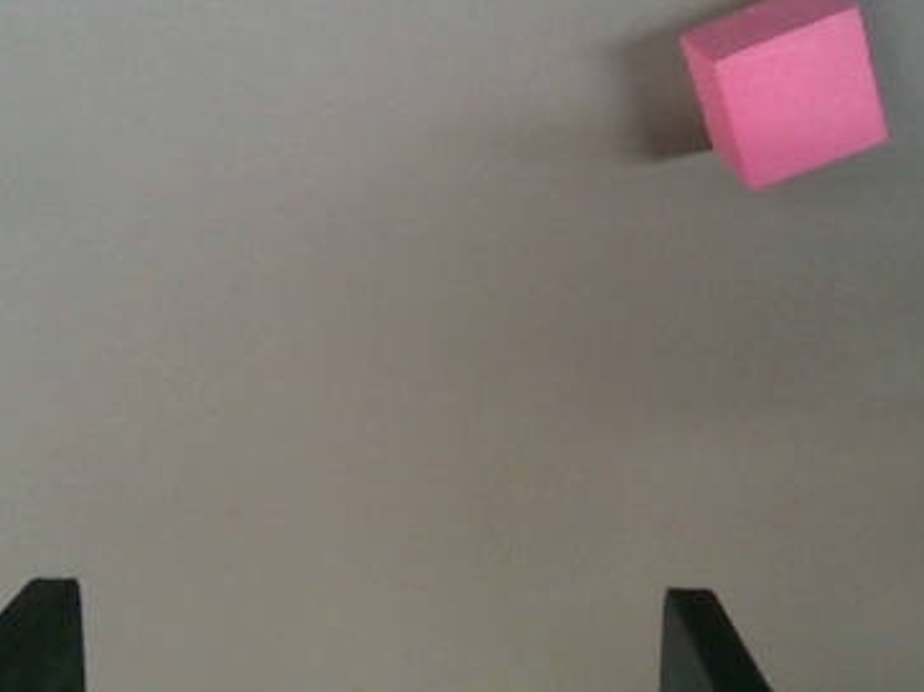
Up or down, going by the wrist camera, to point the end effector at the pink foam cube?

up

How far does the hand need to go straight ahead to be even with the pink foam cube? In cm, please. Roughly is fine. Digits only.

24

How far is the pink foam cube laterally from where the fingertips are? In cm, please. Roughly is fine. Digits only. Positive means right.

15

